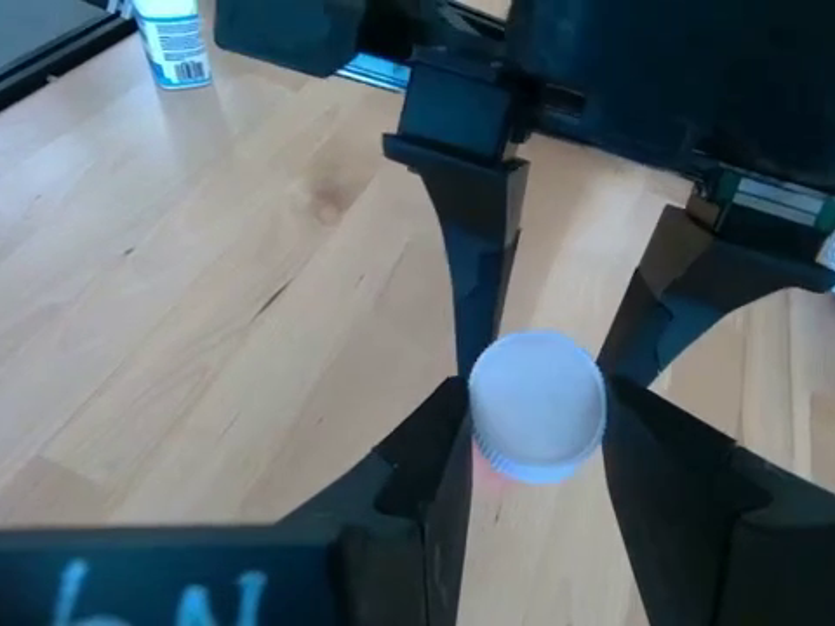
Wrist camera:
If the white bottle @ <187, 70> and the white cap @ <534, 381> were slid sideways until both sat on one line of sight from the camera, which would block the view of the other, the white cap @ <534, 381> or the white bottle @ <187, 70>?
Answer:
the white cap
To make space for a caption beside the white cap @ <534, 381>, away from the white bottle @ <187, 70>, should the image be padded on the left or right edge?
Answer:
right
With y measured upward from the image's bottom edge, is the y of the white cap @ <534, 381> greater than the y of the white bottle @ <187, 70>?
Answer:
no
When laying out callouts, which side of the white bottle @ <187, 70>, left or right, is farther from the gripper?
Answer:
left
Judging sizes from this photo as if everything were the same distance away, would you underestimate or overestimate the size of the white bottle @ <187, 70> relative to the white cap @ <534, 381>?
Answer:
underestimate
